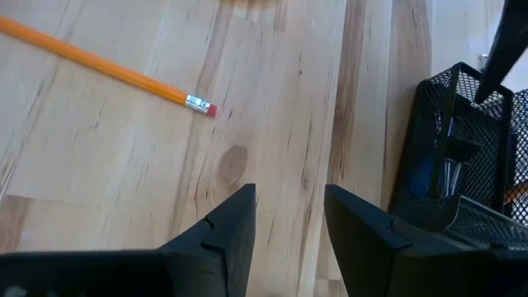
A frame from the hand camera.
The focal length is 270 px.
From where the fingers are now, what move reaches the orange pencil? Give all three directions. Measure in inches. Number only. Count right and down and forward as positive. [-6, -3, 3]
